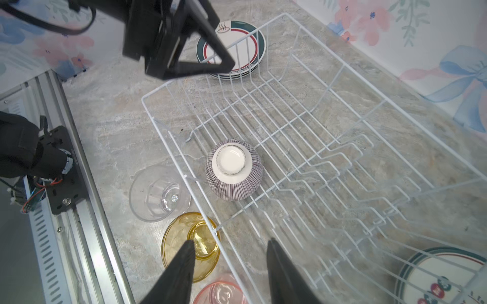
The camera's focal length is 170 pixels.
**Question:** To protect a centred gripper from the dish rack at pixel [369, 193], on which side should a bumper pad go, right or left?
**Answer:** right

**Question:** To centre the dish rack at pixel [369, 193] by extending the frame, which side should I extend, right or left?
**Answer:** right

